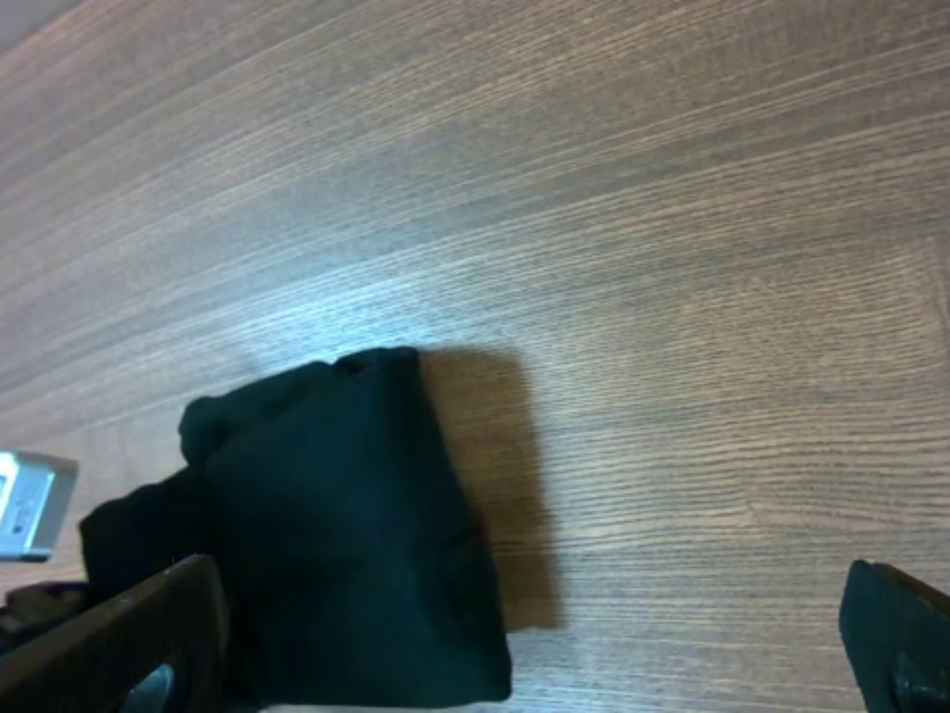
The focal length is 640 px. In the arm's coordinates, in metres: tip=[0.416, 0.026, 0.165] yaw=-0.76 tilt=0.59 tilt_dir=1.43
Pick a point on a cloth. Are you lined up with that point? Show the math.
Cloth: at (313, 494)
Spot straight below the gripper: (706, 458)
Offset right in the image ≈ -0.160 m
Offset up in the image ≈ -0.019 m
Image right, in the arm's axes = (cos(yaw), sin(yaw)) = (cos(-0.76), sin(-0.76)) = (0.725, -0.689)
Image up, in the arm's axes = (-sin(yaw), cos(yaw)) = (0.689, 0.725)
Move = offset right * image right + offset up * image up = -0.160 * (0.725, -0.689) + (-0.019) * (0.689, 0.725) = (-0.129, 0.096) m
Goal = tip + move = (0.416, 0.026) + (-0.129, 0.096) = (0.287, 0.122) m
Length of the move = sqrt((-0.129)^2 + 0.096^2) = 0.161 m
Lined up (within 0.02 m)? 0.161 >= 0.02, so no
